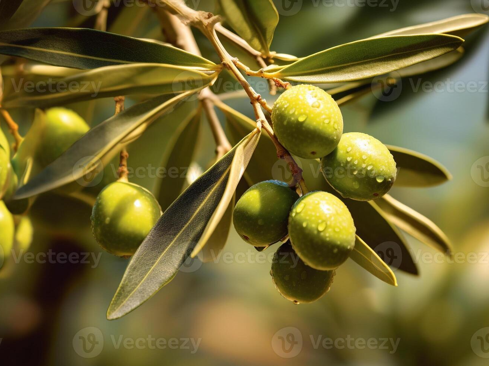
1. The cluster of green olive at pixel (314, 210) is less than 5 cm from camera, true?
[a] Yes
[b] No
b
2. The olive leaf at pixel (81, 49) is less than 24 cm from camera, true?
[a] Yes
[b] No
a
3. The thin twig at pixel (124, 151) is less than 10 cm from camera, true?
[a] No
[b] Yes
a
